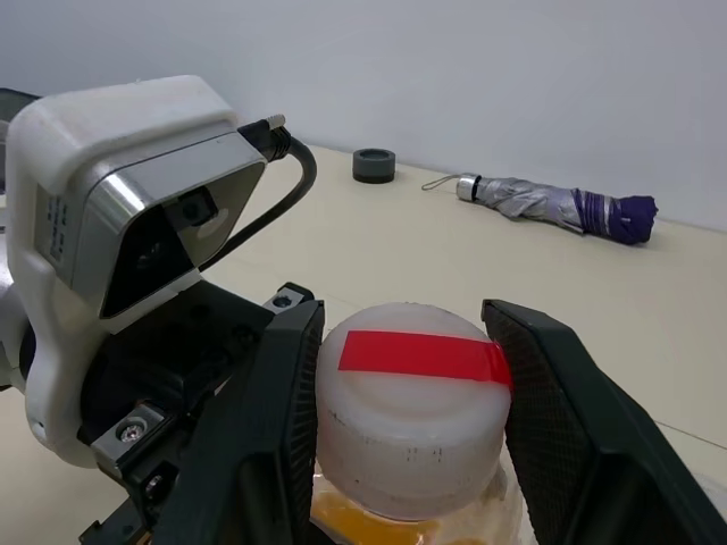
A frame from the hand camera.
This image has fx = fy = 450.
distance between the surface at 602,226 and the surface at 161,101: 52.8 cm
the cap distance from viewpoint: 7.7 cm
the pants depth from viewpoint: Pants not visible
